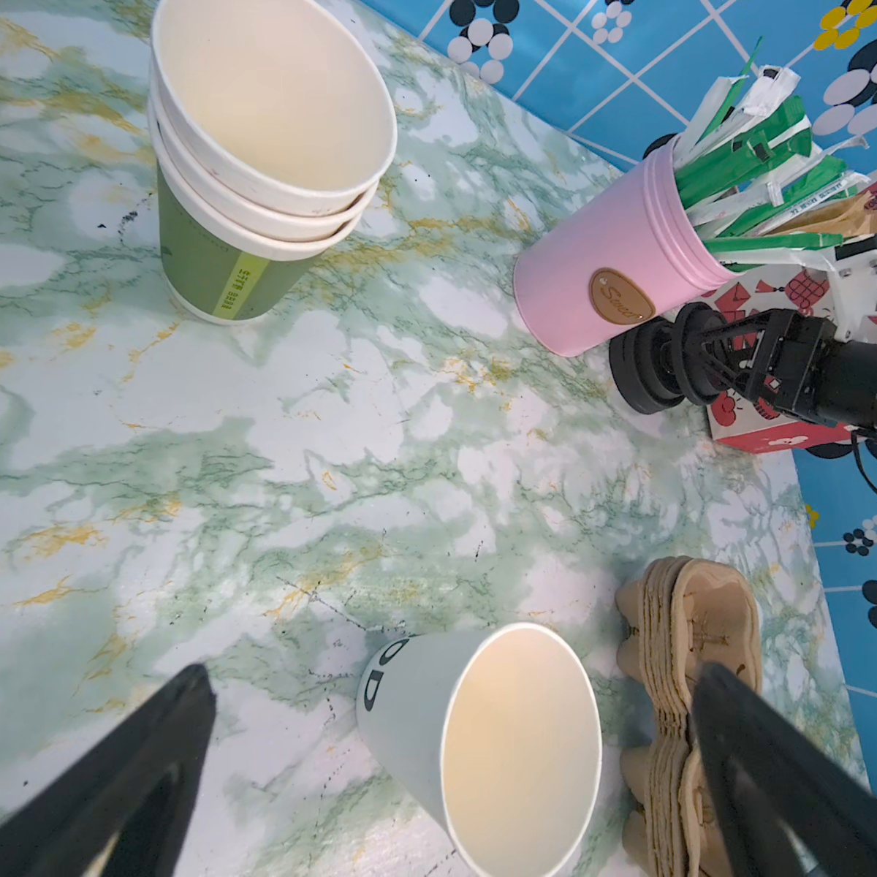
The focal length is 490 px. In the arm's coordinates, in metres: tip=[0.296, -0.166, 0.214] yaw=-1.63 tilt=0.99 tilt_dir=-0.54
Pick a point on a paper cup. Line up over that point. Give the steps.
Paper cup: at (476, 704)
Where the gripper would land: (215, 642)
Gap right in the image ≈ 0.145 m
Gap up in the image ≈ -0.034 m
Image right, in the arm's axes = (cos(yaw), sin(yaw)) = (cos(-1.63), sin(-1.63)) = (-0.059, -0.998)
Image up, in the arm's axes = (-sin(yaw), cos(yaw)) = (0.998, -0.059)
Move = gap right · image right + gap up · image up = 0.145 · (-0.059, -0.998) + (-0.034) · (0.998, -0.059) = (-0.042, -0.143) m
Goal = tip + move = (0.296, -0.166) + (-0.042, -0.143) = (0.254, -0.309) m
Length of the move = √((-0.042)² + (-0.143)²) = 0.149 m
Already lined up (within 0.02 m)? 0.149 ≥ 0.02, so no
